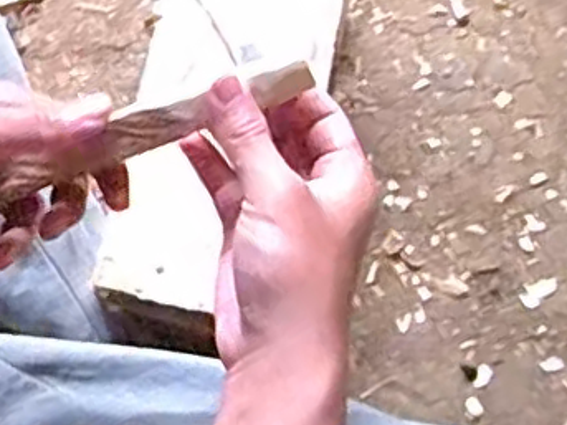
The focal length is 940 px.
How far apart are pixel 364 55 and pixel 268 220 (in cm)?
36.7

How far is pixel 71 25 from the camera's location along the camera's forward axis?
2.436ft

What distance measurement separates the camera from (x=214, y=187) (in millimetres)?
462

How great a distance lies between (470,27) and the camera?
2.418 ft

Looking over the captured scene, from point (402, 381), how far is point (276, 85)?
0.31m

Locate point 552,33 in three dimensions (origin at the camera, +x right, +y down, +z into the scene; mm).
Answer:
(210, -139, 744)

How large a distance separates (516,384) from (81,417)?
306 mm

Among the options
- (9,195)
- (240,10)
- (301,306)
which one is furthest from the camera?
(240,10)

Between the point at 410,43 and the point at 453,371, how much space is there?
0.822 ft

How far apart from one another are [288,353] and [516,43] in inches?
17.23

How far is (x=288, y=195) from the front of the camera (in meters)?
0.40

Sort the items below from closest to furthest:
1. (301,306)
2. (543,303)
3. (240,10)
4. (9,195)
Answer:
(301,306)
(9,195)
(240,10)
(543,303)

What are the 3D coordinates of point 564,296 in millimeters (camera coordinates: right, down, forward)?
(199, 60, 685)

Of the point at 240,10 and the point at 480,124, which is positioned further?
the point at 480,124

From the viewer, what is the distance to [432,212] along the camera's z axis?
0.70 meters

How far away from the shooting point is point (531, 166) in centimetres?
71.1

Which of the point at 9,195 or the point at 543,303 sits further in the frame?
the point at 543,303

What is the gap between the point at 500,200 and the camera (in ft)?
2.31

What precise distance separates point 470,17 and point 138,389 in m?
0.40

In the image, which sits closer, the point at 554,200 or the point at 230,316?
the point at 230,316

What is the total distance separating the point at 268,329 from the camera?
389 millimetres

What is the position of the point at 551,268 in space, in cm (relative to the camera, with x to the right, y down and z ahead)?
(19.2, 4.0, 69.1)

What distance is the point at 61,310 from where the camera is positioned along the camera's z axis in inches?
21.75
